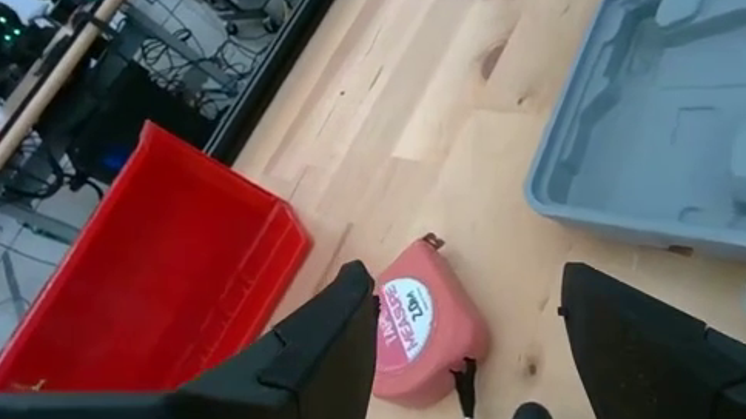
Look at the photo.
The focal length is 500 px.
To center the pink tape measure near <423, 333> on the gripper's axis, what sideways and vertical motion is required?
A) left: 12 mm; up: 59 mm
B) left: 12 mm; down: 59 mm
B) left: 12 mm; down: 59 mm
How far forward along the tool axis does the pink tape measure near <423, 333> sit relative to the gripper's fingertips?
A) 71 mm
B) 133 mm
A) 71 mm
